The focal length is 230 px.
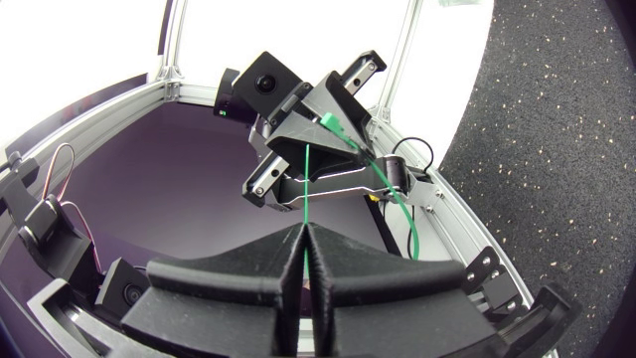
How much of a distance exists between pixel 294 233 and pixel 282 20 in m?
0.711

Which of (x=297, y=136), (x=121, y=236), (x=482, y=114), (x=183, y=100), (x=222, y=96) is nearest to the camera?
(x=297, y=136)

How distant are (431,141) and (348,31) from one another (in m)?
0.436

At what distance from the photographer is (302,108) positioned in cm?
17.4

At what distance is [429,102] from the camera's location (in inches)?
20.17

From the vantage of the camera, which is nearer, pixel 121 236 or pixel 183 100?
pixel 183 100

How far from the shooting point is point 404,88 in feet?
2.106

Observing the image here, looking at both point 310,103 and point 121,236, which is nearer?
point 310,103

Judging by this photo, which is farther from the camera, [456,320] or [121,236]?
[121,236]

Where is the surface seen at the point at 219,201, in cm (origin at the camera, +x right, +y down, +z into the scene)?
(-67.5, 25.3, 160.0)

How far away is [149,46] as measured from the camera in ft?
1.580

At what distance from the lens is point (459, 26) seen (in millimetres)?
381

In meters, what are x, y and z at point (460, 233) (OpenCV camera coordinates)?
(0.268, 0.116, 0.322)

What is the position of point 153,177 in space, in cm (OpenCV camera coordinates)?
(-125.9, 7.9, 152.4)

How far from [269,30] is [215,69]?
221 mm

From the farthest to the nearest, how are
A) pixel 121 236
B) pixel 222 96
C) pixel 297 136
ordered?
1. pixel 121 236
2. pixel 222 96
3. pixel 297 136

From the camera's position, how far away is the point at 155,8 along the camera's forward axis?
42.9cm

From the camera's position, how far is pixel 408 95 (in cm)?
61.3

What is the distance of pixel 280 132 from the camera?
152mm

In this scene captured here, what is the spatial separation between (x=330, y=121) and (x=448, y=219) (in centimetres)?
38.3

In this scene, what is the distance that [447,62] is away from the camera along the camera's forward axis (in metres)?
0.439

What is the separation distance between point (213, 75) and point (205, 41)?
0.124 m

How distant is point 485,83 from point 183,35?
33.51 inches
